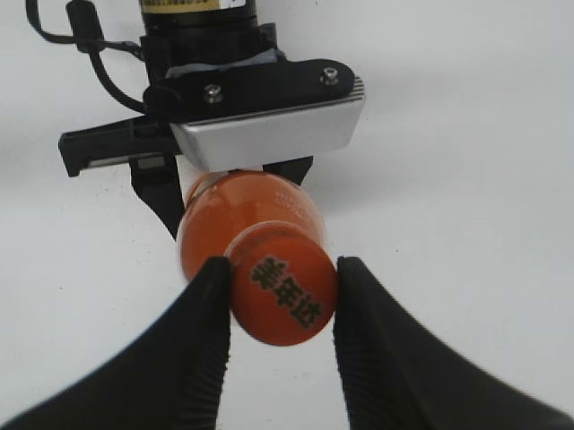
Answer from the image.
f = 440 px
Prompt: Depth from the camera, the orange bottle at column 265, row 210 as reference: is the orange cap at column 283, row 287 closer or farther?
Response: closer

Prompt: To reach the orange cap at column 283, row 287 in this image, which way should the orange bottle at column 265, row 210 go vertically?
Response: down

